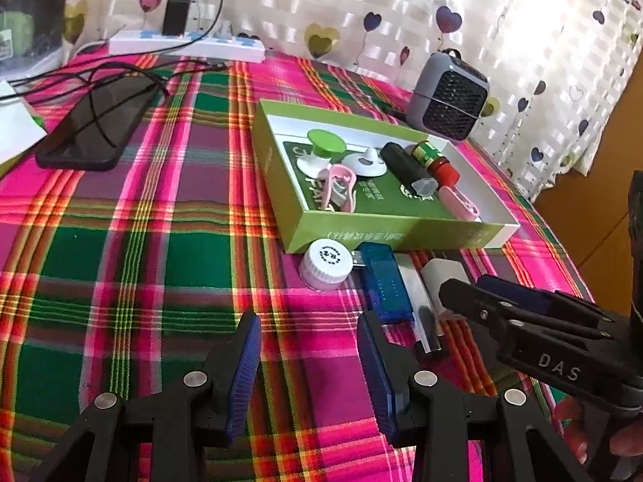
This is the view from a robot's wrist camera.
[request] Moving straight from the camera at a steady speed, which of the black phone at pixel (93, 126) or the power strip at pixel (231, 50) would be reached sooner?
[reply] the black phone
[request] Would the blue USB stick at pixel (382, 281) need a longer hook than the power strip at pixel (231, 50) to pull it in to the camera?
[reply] no
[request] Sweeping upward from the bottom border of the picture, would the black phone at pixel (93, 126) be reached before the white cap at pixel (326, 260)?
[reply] no
